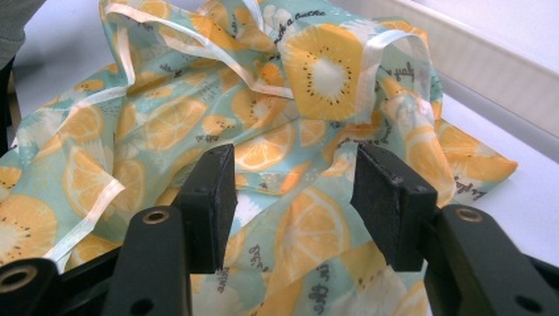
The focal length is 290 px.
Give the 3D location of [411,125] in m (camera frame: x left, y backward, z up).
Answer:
(-0.058, -0.123, 0.014)

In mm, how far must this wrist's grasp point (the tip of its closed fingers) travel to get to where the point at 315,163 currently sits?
58

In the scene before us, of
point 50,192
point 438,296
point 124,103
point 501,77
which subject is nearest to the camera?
point 438,296

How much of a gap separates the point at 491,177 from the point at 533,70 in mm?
62

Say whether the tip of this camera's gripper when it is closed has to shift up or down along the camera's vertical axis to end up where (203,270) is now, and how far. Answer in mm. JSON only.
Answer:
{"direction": "down", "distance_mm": 21}

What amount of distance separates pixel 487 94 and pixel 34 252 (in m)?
0.259

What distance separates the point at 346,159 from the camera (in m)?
0.138

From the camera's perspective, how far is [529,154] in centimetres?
16.1

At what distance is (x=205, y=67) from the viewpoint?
21.9 cm

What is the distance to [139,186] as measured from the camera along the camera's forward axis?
17.6cm

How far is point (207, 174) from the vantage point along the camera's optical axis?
0.271 feet

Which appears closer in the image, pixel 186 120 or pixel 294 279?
pixel 294 279

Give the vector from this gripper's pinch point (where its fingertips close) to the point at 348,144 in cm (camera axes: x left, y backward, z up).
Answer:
(-2.8, -3.7, 1.6)

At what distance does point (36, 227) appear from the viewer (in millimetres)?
130

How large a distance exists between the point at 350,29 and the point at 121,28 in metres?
0.183

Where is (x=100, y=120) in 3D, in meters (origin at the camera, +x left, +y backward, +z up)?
(0.108, -0.174, 0.023)

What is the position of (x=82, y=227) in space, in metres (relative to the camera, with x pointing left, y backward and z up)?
(0.095, -0.138, -0.033)

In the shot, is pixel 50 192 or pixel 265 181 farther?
pixel 265 181

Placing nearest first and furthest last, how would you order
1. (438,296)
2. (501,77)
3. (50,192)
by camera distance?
(438,296) → (50,192) → (501,77)

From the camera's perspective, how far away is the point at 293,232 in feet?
0.365

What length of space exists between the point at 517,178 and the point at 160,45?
0.816 ft

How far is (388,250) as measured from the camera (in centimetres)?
7.9

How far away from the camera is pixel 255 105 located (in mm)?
206

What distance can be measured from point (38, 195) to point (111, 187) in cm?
3.3

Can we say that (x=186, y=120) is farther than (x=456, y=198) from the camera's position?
Yes

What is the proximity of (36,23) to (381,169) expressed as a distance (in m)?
0.443

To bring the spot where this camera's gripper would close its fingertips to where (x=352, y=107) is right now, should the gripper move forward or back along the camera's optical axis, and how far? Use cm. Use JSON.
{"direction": "forward", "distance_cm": 2.0}
